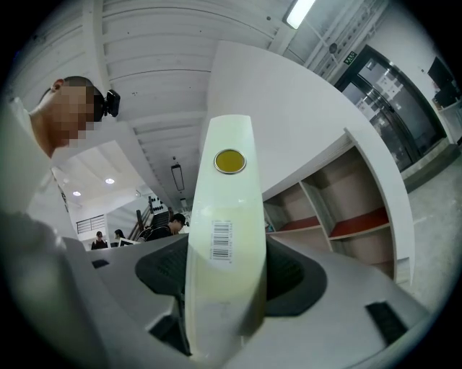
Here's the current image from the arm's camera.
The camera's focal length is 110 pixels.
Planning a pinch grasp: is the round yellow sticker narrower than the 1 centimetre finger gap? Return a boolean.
false

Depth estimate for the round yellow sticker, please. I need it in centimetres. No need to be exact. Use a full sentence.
The round yellow sticker sits 10 centimetres from the camera.

